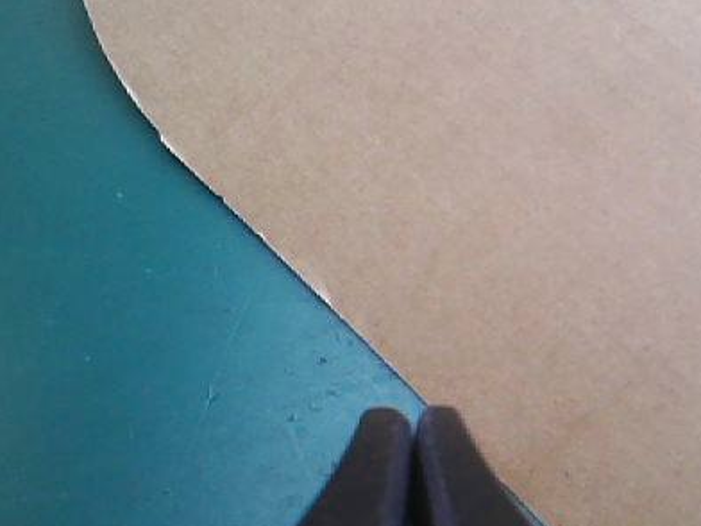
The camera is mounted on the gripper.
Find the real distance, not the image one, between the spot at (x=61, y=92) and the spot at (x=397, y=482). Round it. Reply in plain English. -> About 7 inches, straight-line.
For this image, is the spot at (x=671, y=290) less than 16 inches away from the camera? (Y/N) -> Y
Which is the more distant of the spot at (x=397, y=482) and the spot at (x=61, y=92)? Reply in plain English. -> That's the spot at (x=61, y=92).
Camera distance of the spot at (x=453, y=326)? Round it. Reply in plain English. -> The spot at (x=453, y=326) sits about 9 inches away.
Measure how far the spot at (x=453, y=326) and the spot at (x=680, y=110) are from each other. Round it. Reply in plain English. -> It comes to 3 inches.
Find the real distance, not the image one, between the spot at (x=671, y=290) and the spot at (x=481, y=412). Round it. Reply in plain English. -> About 2 inches, straight-line.
